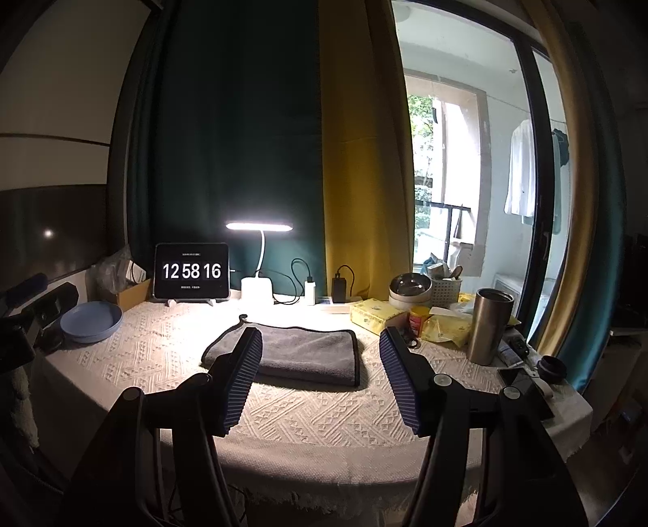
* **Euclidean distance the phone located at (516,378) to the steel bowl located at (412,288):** 14.7 inches
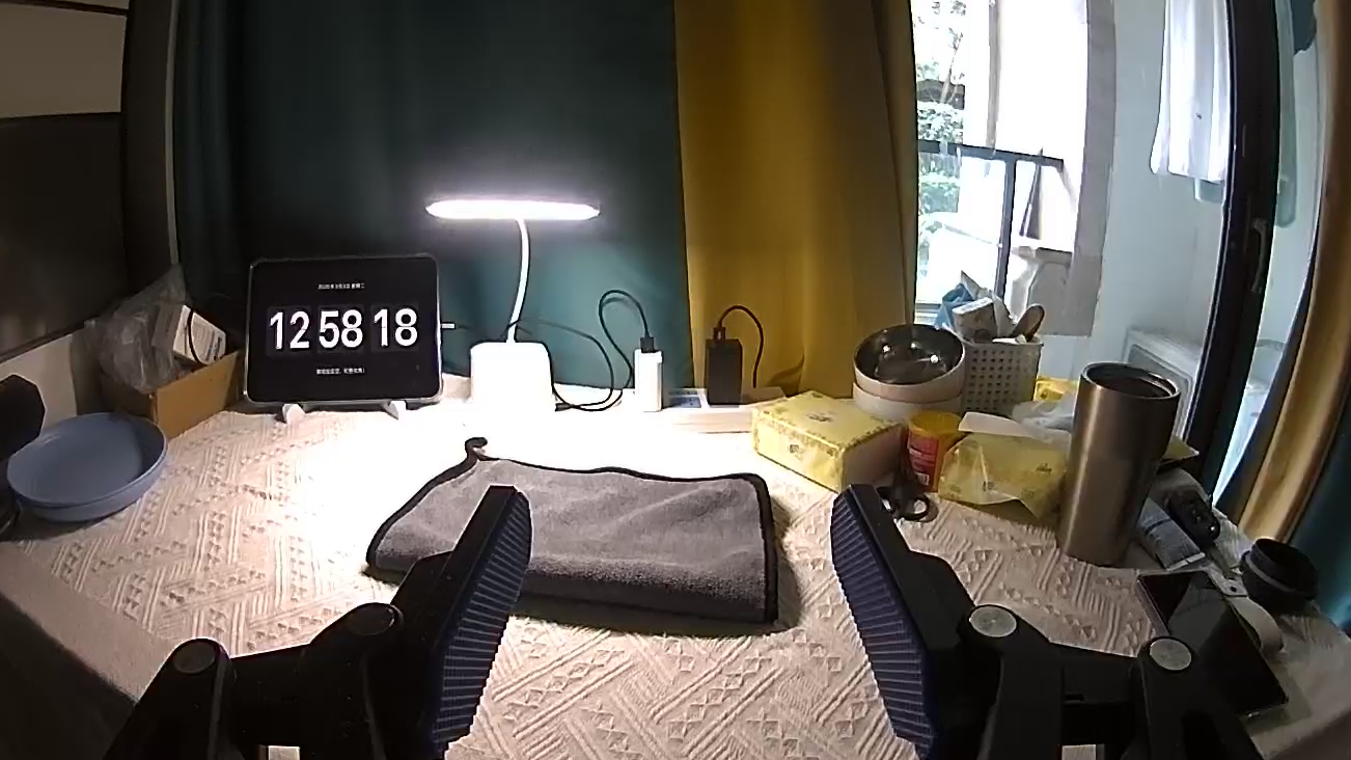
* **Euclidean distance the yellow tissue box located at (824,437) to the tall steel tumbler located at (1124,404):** 10.5 inches
